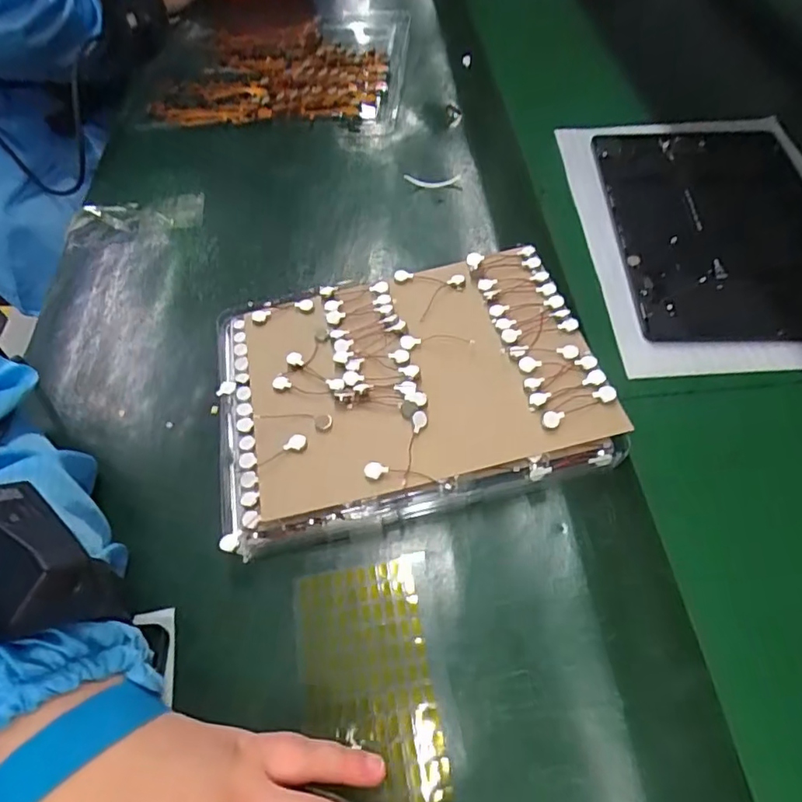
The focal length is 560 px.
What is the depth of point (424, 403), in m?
0.323
